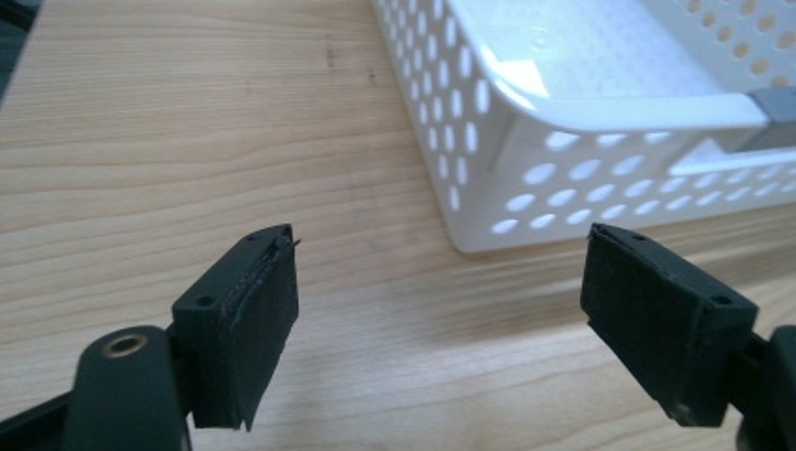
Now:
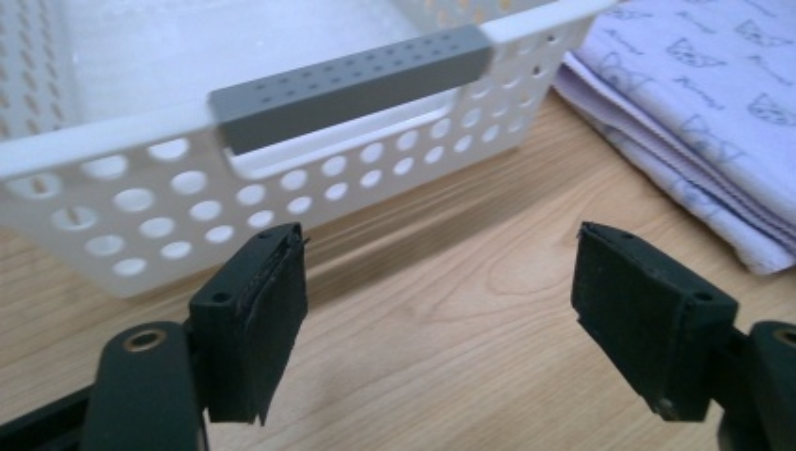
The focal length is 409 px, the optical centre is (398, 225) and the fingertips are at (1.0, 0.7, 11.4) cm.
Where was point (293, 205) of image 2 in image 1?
[644, 206]
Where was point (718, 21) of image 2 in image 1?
out of view
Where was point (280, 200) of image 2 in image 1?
[645, 198]
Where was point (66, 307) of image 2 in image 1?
[408, 246]
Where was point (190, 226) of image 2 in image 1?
[574, 203]
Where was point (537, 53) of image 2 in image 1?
out of view
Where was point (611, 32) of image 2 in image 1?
out of view
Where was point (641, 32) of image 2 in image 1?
out of view
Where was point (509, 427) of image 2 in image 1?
out of view
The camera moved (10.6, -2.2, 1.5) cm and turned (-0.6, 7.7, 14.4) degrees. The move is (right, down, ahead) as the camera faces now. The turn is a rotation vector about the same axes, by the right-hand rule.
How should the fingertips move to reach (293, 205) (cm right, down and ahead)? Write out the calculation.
In image 1: (644, 206)
Lens distortion: small
Without the rotation = (644, 206) rotated by (0.6, -7.7, -14.4) degrees = (563, 153)
Parallax in x = 563 − 293 = 270 px
Pixels from centre = 563 − 398 = 165 px
Depth = (focal length × move right − pixels from centre × move ahead) ÷ parallax = (409 × 10.6 − 165 × 1.5) ÷ 270 = (4335.4 − 247.5) ÷ 270 = 4087.9 ÷ 270 = 15.1 cm
Right of the camera = (x − centre x) × depth ÷ focal length = (293 − 398) × 15.1 ÷ 409 = -3.9 cm
Down from the camera = (y − centre y) × depth ÷ focal length = (205 − 225) × 15.1 ÷ 409 = -0.7 cm
Offset = (right, down, depth) − fingertips = (-3.9, -0.7, 15.1) − (1.0, 0.7, 11.4) = (-4.9, -1.4, 3.7) cm
Is that point where the fingertips would close? no
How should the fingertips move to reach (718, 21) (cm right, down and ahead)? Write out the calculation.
In image 1: out of view, so can't triangulate
Depth ≈ 24.7 cm
Right of the camera ≈ 19.5 cm
Down from the camera ≈ -12.5 cm
Offset = (right, down, depth) − fingertips = (19.5, -12.5, 24.7) − (1.0, 0.7, 11.4) = (18.5, -13.2, 13.3) cm
Is that point where the fingertips would close? no
